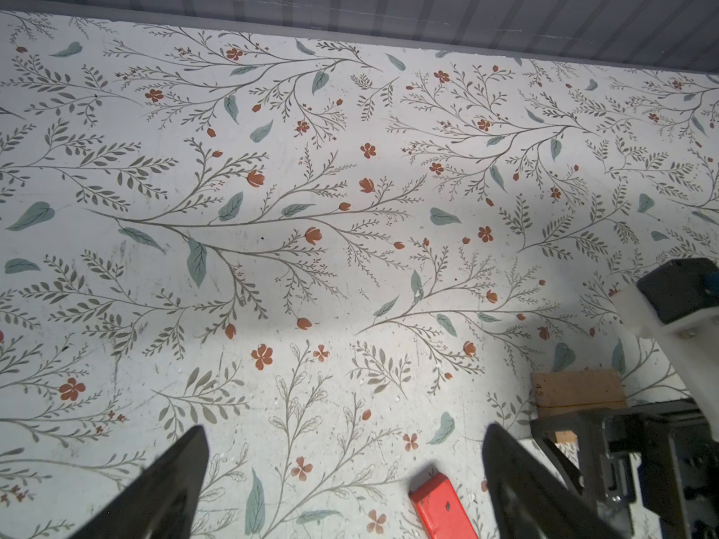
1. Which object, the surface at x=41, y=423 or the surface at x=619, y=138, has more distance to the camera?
surface at x=619, y=138
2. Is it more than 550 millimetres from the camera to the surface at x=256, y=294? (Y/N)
N
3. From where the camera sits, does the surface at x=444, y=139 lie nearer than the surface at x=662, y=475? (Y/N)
N
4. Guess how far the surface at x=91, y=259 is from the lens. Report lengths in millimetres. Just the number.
227
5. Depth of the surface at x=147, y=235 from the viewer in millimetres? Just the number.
242
